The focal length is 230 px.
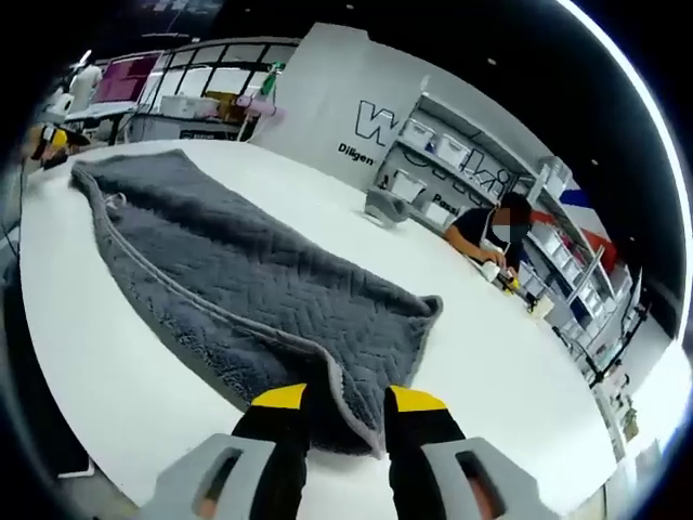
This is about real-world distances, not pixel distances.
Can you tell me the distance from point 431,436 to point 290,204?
47.6 centimetres

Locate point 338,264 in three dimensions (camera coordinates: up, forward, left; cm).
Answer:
(1.6, 26.0, 1.1)

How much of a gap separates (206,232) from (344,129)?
2.704m

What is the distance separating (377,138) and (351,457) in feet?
9.242

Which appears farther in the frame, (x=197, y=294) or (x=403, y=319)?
(x=403, y=319)

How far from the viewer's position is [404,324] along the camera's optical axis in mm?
255

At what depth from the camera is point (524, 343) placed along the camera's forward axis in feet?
1.534

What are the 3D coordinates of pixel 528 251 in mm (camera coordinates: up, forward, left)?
(356, 2305, -2366)

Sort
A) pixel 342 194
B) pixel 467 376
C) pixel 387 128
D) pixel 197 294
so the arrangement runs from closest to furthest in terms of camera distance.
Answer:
1. pixel 197 294
2. pixel 467 376
3. pixel 342 194
4. pixel 387 128

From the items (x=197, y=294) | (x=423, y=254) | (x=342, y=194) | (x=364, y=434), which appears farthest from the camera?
(x=342, y=194)

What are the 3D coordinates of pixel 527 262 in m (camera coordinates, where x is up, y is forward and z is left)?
(0.218, 2.366, -2.394)

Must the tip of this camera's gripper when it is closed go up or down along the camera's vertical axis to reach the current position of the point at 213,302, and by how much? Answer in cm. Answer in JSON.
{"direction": "up", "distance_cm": 3.6}

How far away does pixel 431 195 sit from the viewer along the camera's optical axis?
8.079 ft

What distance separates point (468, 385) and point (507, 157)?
2.572 meters

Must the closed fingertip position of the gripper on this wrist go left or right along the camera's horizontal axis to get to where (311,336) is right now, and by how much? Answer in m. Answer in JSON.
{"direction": "left", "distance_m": 0.042}

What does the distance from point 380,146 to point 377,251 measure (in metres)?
2.421

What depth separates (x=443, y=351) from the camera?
27.3 cm

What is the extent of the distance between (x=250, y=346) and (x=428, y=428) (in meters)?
0.126

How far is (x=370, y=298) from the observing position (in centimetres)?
26.5

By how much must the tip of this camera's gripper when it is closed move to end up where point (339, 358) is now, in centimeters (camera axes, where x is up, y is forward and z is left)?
(-0.9, 5.0, 1.9)

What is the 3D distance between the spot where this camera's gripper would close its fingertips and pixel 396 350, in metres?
0.095

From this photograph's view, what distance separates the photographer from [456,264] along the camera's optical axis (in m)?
0.742

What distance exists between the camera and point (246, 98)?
1544 millimetres

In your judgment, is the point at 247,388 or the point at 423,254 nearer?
the point at 247,388

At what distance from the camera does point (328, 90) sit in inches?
79.77

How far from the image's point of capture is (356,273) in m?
0.264

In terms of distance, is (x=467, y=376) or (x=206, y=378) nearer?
(x=206, y=378)
